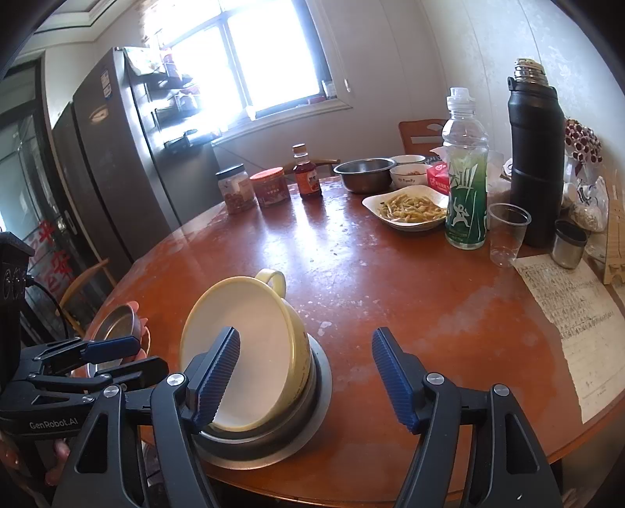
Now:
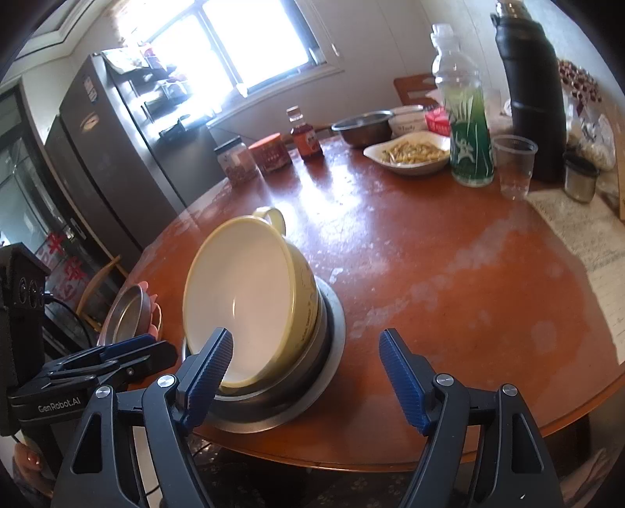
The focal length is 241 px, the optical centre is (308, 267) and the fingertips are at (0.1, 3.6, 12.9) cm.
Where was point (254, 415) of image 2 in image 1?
[247, 455]
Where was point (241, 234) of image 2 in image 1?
[245, 292]
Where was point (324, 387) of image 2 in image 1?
[312, 434]
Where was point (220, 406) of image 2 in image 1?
[213, 443]
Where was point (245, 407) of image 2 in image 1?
[238, 448]
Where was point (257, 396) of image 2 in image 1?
[252, 441]
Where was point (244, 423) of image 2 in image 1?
[236, 461]
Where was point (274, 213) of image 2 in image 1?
[277, 277]
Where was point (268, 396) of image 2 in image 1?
[260, 441]
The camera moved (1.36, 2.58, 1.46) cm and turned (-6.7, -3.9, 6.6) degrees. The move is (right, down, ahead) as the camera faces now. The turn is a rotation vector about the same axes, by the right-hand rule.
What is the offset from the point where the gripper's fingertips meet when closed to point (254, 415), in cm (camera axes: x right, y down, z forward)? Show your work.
In image 1: (247, 455)
Lens distortion: too large to triangulate
Estimated depth ~ 12.9 cm
Right of the camera ~ -3.4 cm
Down from the camera ~ 9.3 cm
Offset = (right, down, depth) - fingertips = (-3.4, 9.3, 12.9) - (0.1, 3.6, 12.9) = (-3.5, 5.7, 0.0) cm
Is that point where the fingertips would close? no
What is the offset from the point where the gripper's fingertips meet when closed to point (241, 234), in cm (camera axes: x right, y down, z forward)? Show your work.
In image 1: (245, 292)
Lens distortion: small
With the camera's turn undone = (245, 292) rotated by (6.7, 3.9, -6.6) degrees = (264, 270)
Disparity in y = 270 - 234 = 36 px
Pixels from centre = 270 - 267 = 3 px
Depth = (focal length * move down - pixels from centre * move ahead) / disparity = (241 * 2.58 - 3 * 1.46) / 36 = (621.78 - 4.38) / 36 = 617.4 / 36 = 17.1 cm
Right of the camera = (x - centre x) * depth / focal length = (241 - 308) * 17.1 / 241 = -4.8 cm
Down from the camera = (y - centre y) * depth / focal length = (234 - 267) * 17.1 / 241 = -2.3 cm
Offset = (right, down, depth) - fingertips = (-4.8, -2.3, 17.1) - (0.1, 3.6, 12.9) = (-4.9, -5.9, 4.2) cm
Is that point where the fingertips would close? no
